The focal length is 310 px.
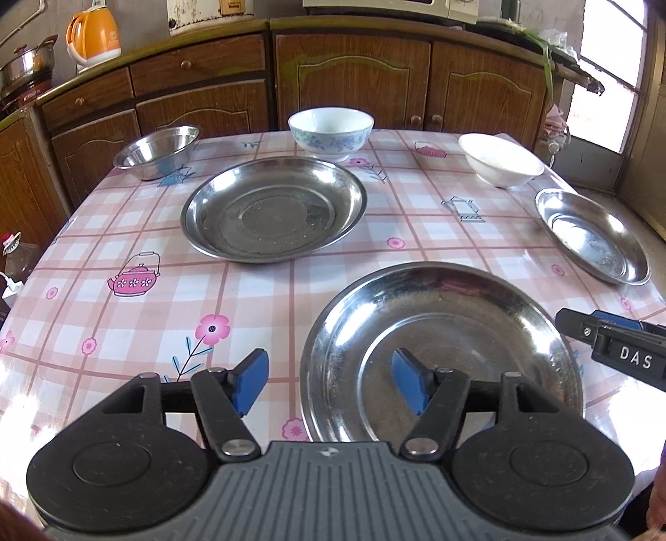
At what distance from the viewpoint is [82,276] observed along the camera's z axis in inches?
11.13

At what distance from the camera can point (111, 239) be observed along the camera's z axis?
1.085 ft

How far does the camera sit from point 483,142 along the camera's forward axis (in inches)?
18.24

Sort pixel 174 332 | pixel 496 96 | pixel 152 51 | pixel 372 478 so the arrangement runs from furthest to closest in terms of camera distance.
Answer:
pixel 496 96 → pixel 152 51 → pixel 174 332 → pixel 372 478

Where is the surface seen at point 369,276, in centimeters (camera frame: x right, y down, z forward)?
(3.0, -0.6, 24.6)

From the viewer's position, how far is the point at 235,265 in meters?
0.301

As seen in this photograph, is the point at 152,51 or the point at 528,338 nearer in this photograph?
the point at 528,338

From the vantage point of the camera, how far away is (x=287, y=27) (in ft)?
1.688

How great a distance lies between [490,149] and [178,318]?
54.3 cm

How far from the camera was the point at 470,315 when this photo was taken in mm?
246

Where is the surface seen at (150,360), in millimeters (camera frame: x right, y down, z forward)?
(-152, 64, 224)

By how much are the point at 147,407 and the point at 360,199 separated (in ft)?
0.999

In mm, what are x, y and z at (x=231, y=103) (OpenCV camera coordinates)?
(-250, -449, 652)

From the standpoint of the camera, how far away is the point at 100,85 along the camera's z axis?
53.2 cm

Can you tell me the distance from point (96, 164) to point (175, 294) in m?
0.789

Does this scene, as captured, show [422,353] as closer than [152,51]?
Yes

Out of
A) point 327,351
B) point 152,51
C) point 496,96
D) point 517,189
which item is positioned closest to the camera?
point 327,351

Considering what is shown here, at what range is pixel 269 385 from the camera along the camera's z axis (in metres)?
0.215

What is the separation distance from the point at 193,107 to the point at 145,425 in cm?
81.5

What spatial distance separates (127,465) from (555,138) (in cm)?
128.6

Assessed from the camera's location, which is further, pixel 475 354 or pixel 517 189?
pixel 517 189

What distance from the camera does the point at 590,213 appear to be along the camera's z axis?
361 millimetres

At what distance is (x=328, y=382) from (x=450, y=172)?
402 mm
